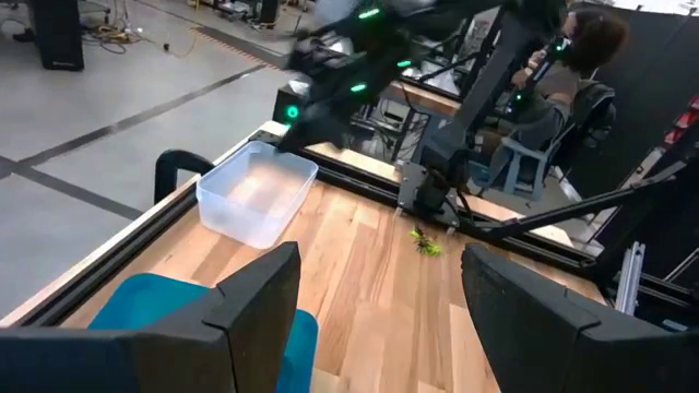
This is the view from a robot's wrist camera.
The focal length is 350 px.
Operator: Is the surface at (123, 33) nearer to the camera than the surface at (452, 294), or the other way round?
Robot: the surface at (452, 294)
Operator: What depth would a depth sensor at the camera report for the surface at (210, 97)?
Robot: 120.4 inches
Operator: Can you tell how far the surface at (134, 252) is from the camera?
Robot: 16.8 inches
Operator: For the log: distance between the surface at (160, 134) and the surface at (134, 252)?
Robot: 87.4 inches
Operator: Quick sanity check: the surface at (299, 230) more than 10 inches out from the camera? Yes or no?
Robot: yes
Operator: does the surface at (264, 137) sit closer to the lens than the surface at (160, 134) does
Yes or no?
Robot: yes
